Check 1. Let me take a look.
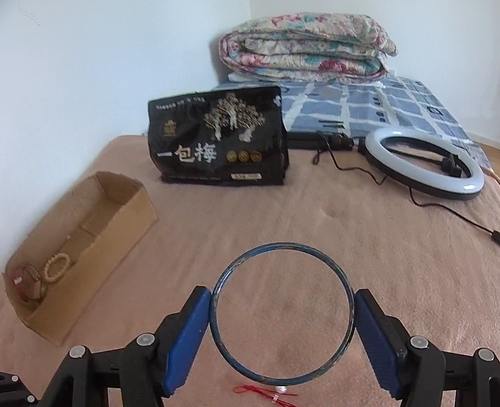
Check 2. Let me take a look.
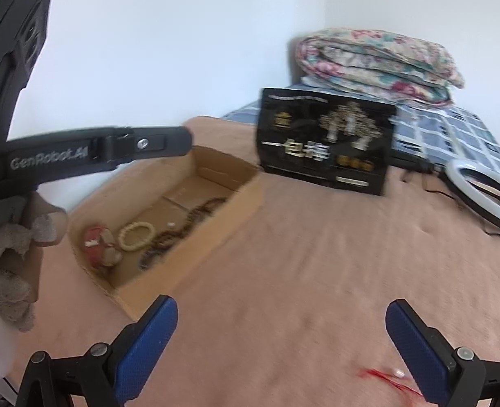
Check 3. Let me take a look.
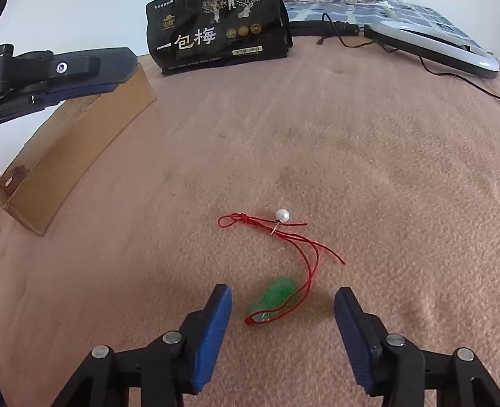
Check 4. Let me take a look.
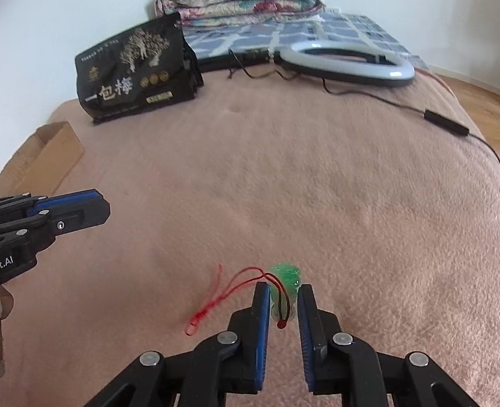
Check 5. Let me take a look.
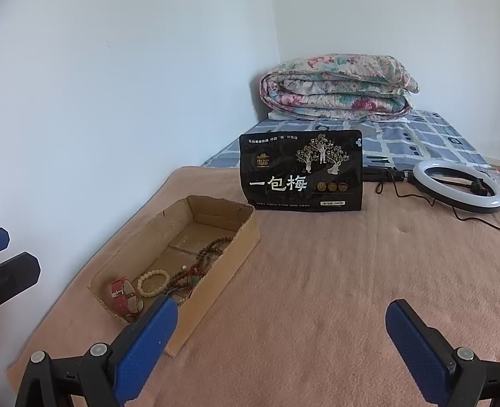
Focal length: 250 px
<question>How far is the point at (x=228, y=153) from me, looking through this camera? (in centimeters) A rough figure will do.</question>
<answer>around 88 cm</answer>
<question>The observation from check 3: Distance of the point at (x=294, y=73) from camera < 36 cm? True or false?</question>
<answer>true</answer>
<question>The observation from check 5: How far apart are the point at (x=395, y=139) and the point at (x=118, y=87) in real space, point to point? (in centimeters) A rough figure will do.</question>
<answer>around 91 cm</answer>
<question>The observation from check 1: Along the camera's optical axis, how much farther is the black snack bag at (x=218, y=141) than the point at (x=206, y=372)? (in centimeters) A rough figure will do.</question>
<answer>around 20 cm</answer>
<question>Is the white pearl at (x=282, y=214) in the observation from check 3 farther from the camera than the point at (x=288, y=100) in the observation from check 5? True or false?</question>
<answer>false</answer>
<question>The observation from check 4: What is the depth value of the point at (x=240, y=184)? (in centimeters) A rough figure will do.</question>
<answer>around 23 cm</answer>
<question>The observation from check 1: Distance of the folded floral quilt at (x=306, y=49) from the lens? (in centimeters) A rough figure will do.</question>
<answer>around 89 cm</answer>
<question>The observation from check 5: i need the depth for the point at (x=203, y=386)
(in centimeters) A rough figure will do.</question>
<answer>around 23 cm</answer>
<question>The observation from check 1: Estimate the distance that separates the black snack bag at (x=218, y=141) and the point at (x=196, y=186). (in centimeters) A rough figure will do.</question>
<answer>around 9 cm</answer>
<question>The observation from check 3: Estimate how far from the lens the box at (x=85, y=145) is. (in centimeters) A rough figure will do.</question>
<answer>around 25 cm</answer>
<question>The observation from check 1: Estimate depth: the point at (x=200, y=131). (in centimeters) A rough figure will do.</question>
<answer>around 39 cm</answer>
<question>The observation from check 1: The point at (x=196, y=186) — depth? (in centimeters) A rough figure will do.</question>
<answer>around 42 cm</answer>
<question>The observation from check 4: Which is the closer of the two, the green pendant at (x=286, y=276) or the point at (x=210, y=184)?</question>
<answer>the green pendant at (x=286, y=276)</answer>
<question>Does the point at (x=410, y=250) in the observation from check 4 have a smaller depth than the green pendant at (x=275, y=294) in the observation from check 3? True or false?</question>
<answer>false</answer>
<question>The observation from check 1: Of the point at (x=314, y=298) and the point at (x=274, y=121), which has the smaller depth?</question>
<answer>the point at (x=314, y=298)</answer>
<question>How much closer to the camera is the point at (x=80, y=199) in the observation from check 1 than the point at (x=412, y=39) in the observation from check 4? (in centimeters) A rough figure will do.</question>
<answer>67 cm</answer>
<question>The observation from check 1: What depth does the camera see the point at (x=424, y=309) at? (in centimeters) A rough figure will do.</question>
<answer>around 20 cm</answer>
